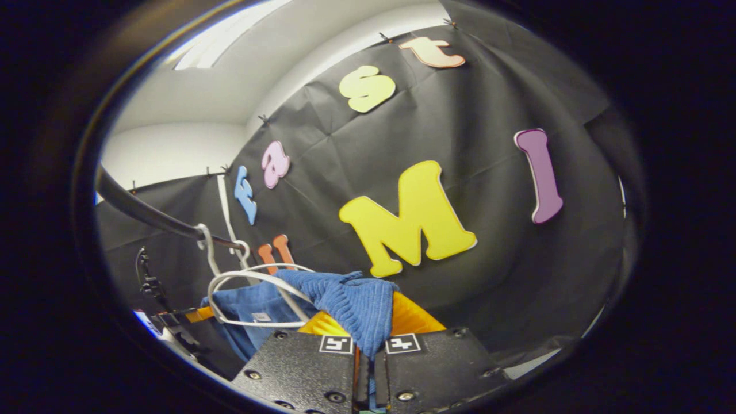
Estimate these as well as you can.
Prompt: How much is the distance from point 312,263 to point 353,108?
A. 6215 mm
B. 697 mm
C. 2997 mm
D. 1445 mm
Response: B

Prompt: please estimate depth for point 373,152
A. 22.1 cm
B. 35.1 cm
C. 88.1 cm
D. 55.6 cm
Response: D

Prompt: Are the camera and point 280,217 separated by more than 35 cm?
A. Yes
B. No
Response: A

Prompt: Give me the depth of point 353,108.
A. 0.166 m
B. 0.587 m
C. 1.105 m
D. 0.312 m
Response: B

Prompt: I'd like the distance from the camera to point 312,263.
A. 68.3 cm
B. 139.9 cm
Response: A

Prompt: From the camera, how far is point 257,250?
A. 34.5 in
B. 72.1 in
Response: A

